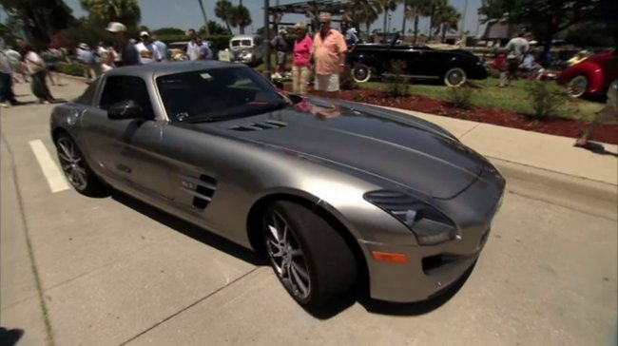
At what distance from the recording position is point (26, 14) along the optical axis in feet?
164

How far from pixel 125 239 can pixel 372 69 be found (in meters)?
9.15

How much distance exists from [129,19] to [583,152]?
6312 centimetres

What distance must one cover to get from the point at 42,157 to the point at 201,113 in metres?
3.90

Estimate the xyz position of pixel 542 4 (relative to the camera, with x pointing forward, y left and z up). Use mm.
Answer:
(25328, -14636, 10582)

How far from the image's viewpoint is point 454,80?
35.2 feet

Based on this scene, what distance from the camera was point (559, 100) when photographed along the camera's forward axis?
611 centimetres

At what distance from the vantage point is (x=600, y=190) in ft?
12.5

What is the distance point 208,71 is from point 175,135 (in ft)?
2.79

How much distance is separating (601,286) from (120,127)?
3.56 m

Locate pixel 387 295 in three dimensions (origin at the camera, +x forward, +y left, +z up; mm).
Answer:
(2064, -401, -624)

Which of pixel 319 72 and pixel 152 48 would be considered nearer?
pixel 319 72

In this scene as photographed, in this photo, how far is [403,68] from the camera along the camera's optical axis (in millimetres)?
9648

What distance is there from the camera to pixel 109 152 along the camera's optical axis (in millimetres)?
3348

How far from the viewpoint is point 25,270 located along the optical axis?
2848mm

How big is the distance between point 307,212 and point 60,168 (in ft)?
13.9

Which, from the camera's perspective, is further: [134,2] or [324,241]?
[134,2]

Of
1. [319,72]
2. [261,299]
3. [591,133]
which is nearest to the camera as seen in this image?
[261,299]

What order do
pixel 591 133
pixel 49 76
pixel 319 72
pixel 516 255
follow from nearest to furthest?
pixel 516 255, pixel 591 133, pixel 319 72, pixel 49 76

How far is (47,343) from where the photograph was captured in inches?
84.7

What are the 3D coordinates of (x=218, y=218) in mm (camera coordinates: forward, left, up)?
(2559, 575, -286)

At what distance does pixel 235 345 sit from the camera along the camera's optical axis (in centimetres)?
208
